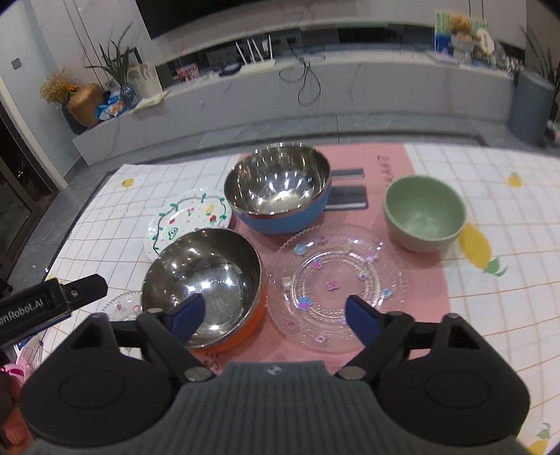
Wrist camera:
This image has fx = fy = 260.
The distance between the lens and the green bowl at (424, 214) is 0.282 m.
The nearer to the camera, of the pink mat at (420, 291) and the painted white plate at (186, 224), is the pink mat.
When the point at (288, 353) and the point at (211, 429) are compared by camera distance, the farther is the point at (288, 353).
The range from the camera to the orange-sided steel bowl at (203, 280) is 0.269 m.
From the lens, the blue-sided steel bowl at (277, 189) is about 0.332 m away.
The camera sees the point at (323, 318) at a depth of 0.254 m.
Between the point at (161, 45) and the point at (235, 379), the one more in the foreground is the point at (235, 379).
